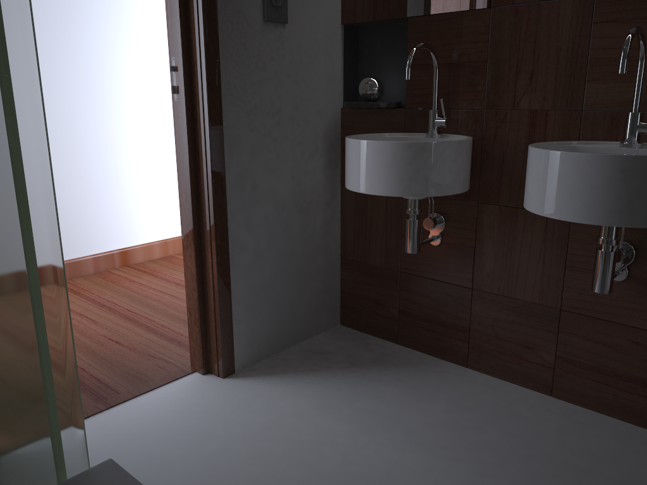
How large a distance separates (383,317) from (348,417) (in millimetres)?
627

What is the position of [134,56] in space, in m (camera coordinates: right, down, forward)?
(-1.10, -1.08, 3.26)

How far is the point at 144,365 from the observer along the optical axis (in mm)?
2145

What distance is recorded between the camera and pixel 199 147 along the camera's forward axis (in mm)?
1871

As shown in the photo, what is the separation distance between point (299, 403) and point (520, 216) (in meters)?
0.97

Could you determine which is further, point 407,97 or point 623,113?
point 407,97

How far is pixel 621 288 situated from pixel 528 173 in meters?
0.52

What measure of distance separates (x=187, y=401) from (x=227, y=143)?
89 centimetres

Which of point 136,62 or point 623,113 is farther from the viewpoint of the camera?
point 136,62

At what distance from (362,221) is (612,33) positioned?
111 centimetres

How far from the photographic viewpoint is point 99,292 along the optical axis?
296 cm

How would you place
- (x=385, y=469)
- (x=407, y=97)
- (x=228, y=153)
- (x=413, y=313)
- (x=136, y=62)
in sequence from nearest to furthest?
(x=385, y=469), (x=228, y=153), (x=407, y=97), (x=413, y=313), (x=136, y=62)

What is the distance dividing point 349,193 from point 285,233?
0.35m

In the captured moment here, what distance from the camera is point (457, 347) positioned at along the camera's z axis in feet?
6.98

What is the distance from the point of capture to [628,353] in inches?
67.6

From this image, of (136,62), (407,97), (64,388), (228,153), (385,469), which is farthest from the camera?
(136,62)

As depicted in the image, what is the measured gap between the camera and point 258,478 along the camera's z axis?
4.96 ft

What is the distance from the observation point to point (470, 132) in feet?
6.33

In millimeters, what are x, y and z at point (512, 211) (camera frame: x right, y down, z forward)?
(635, -105, 1879)

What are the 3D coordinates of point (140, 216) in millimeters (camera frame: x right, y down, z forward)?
(-1128, -158, 3456)

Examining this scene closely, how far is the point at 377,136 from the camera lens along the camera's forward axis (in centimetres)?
202

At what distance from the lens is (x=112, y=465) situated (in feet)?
2.82

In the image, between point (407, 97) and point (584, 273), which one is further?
point (407, 97)
